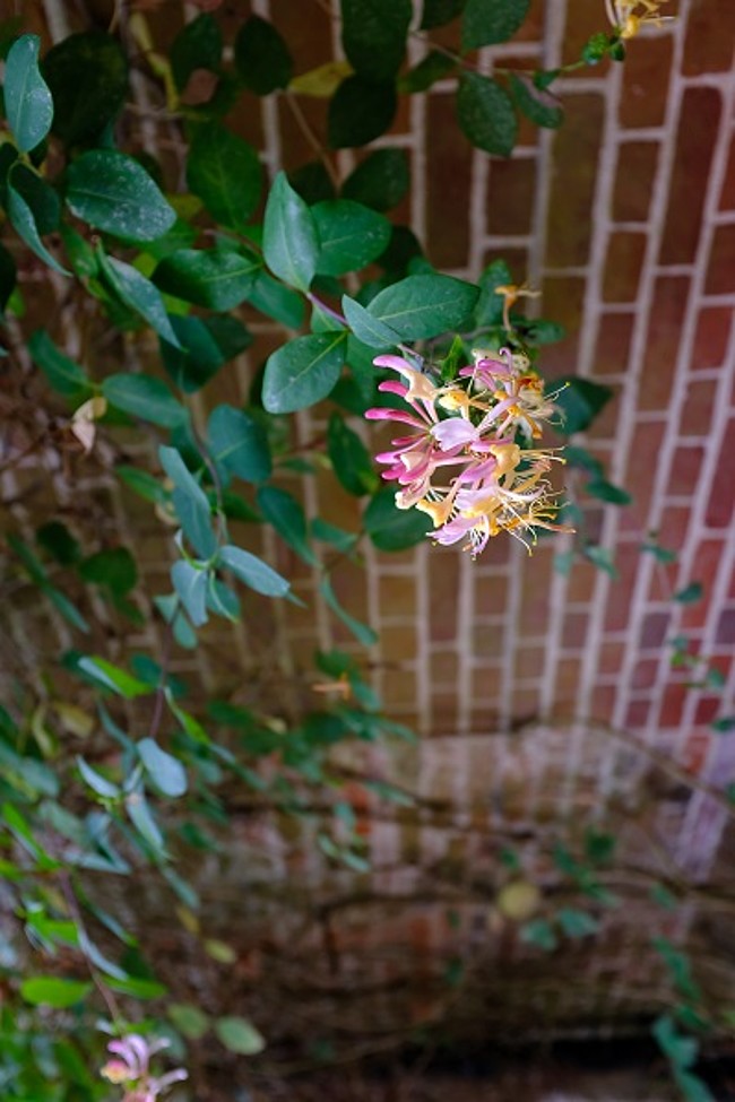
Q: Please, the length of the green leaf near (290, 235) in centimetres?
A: Approximately 4.8cm
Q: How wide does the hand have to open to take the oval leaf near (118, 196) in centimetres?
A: Approximately 3.2cm
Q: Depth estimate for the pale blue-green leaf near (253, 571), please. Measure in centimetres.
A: Approximately 67.1cm
